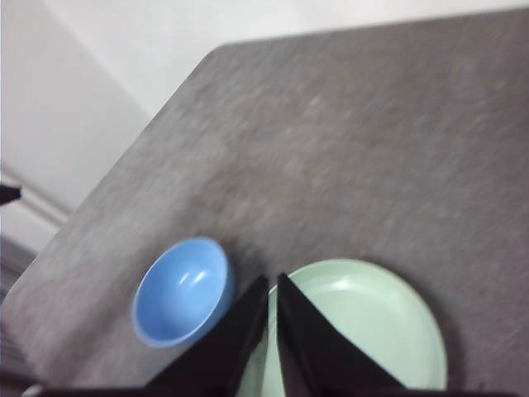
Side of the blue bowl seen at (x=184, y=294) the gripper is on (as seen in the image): right
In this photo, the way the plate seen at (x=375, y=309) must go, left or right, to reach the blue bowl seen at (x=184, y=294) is left.
